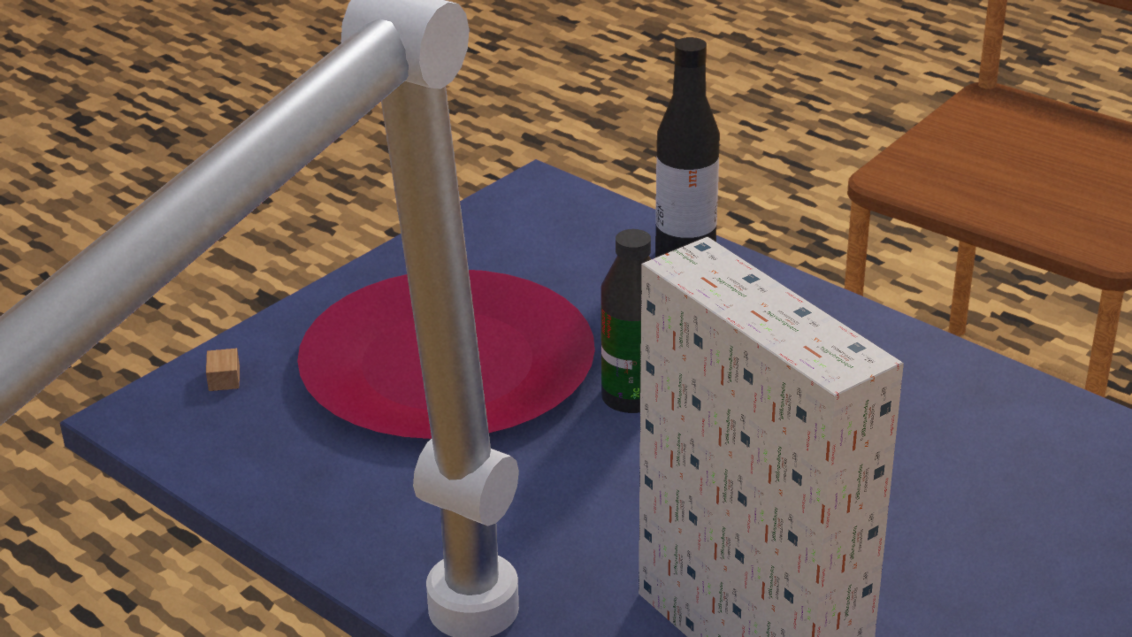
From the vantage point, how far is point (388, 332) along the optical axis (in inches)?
68.21

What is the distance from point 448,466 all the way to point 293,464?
299 millimetres

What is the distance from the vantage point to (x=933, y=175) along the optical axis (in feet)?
8.640

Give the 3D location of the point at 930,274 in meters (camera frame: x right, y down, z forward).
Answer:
(0.644, -0.077, 3.270)

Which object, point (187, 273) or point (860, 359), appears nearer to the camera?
point (860, 359)

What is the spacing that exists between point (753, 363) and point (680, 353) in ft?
0.267

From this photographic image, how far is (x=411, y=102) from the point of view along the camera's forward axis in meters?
1.124

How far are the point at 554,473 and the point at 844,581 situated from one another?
380mm

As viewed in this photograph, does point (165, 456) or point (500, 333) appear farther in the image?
point (500, 333)

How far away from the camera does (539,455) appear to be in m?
1.581

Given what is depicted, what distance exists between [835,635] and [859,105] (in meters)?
2.664

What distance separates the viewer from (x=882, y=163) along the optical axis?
2666mm

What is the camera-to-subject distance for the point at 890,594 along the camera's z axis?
1429 millimetres

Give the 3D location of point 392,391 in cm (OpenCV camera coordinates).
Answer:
(-15.5, 6.5, 165.4)

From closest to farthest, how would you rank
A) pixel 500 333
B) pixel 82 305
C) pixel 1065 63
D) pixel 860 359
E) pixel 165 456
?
pixel 82 305
pixel 860 359
pixel 165 456
pixel 500 333
pixel 1065 63

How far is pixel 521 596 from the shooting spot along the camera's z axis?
4.703 ft

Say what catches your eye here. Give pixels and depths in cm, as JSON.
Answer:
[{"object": "bottle", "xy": [687, 156], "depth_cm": 174.7}, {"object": "block", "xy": [223, 370], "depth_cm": 165.6}]

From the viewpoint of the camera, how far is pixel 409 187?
3.823 ft
